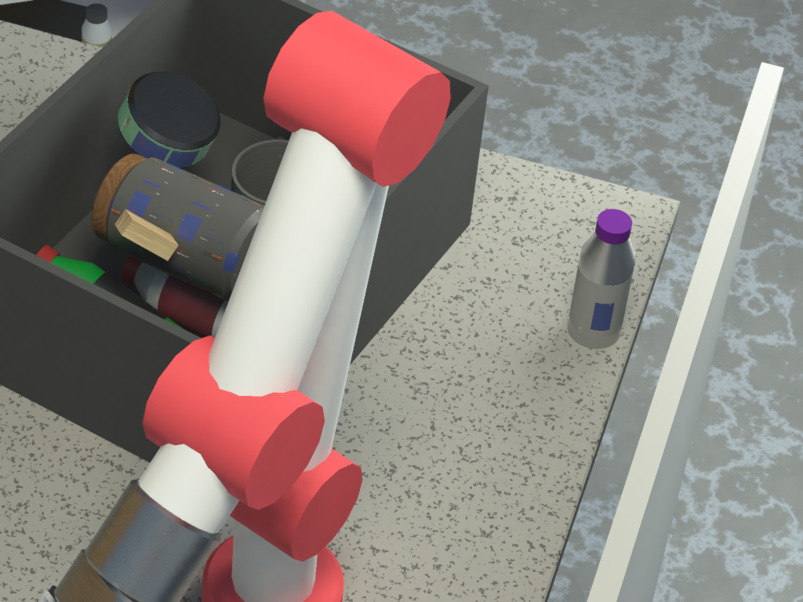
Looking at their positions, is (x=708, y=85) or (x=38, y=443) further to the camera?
(x=708, y=85)

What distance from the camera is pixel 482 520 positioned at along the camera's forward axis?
81.74 inches

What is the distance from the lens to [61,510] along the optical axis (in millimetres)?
2049

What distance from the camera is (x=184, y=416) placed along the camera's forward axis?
1.696 metres

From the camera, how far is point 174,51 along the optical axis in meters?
2.298

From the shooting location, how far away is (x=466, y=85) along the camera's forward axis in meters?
2.195

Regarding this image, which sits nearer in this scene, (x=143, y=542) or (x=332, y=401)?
(x=143, y=542)

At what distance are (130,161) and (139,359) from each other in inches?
8.24

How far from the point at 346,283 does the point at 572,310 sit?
51.0 centimetres

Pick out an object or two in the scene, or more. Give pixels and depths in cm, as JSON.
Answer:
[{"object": "jar", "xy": [183, 213], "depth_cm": 209.4}, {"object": "can", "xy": [168, 118], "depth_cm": 216.3}]

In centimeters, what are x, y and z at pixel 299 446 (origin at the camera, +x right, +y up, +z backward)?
(-6.9, -9.9, -172.2)

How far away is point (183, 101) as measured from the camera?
218.2cm

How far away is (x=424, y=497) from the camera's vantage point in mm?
2088

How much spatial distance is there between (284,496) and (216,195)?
358 mm

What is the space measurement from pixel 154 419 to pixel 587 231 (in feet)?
2.339

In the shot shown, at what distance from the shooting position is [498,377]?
2.187 metres

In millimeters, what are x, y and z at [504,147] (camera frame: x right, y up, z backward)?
(146, 218, -3579)

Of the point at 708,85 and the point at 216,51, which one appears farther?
the point at 708,85
